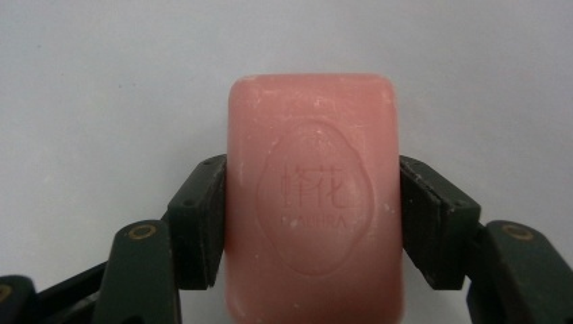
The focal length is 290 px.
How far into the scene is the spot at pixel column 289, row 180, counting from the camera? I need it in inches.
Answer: About 3.0 inches
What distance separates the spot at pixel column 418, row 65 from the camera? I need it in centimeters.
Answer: About 11.1 centimeters
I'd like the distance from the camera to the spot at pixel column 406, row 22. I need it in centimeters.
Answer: About 11.4 centimeters
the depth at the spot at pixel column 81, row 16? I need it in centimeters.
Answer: About 12.4 centimeters
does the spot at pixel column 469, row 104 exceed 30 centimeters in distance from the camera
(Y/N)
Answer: N
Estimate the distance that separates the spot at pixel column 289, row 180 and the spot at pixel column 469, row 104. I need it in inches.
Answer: About 3.1 inches
